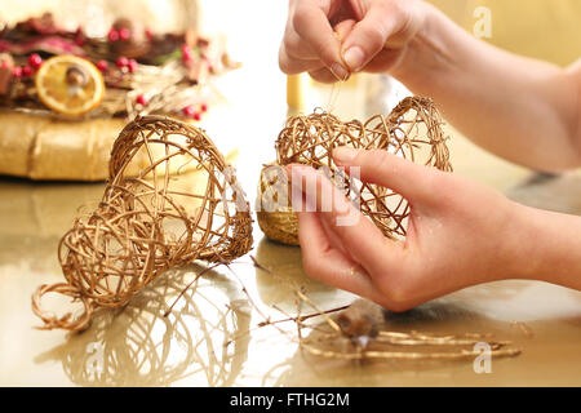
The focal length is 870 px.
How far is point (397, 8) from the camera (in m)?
0.581
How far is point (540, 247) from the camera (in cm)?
41.7
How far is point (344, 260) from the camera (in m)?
0.414
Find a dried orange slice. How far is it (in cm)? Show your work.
Position in the image: (70, 84)
Edges: (36, 74), (102, 96)
Apparent size = √((102 - 36)² + (96 - 74)²) = 70 px
True size ≈ 5.3 cm
Depth = focal length · true size / apparent size = 870 · 5.3 / 70 = 65.9 cm
